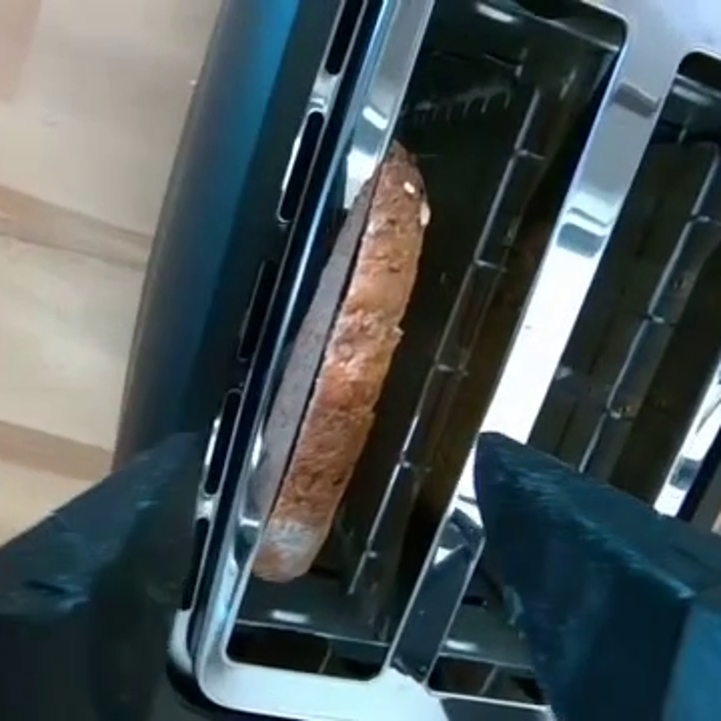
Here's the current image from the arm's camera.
**The brown toast slice at (349, 361): nearer than 3 centimeters to the end effector's fingertips? True or false?**
True

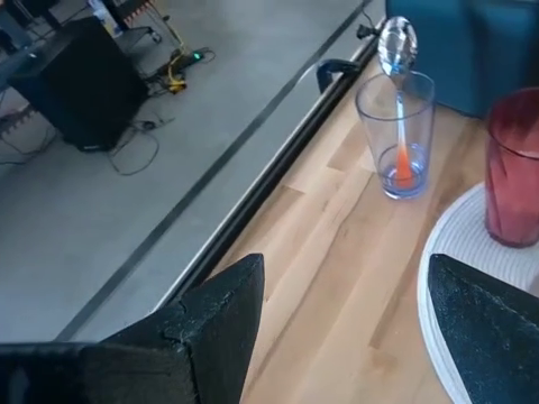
**The spoon at (398, 46): nearer than 85 centimeters to the end effector's fingertips? True or false?**
True

